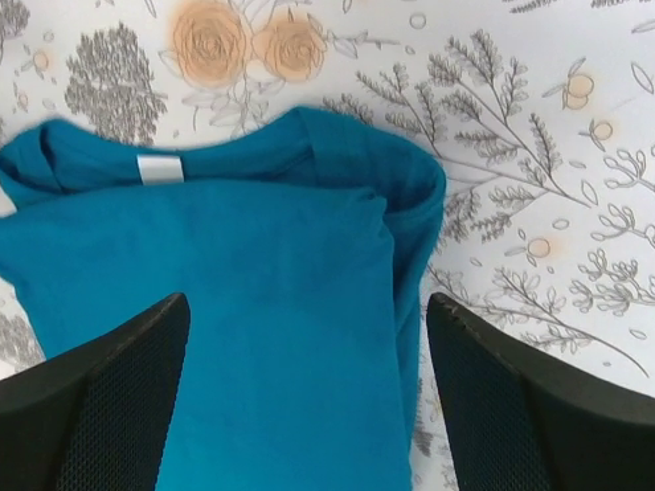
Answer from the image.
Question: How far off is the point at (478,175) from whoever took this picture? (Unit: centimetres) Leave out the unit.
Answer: 22.8

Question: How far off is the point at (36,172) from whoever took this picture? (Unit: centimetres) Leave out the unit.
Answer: 27.7

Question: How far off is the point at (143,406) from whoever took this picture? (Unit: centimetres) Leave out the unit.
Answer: 10.8

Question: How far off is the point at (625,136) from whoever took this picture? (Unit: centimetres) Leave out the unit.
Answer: 20.8

